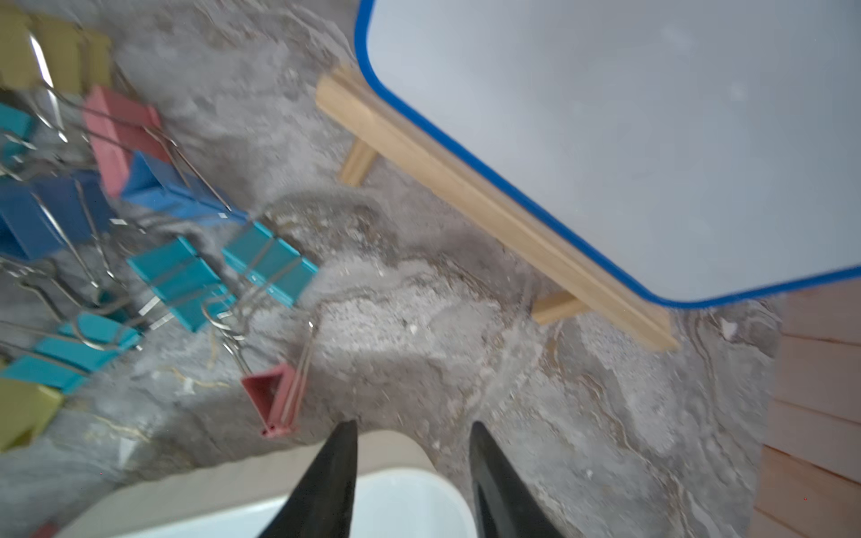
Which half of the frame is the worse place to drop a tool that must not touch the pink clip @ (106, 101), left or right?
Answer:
left
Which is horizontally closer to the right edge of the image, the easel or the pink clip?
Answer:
the easel
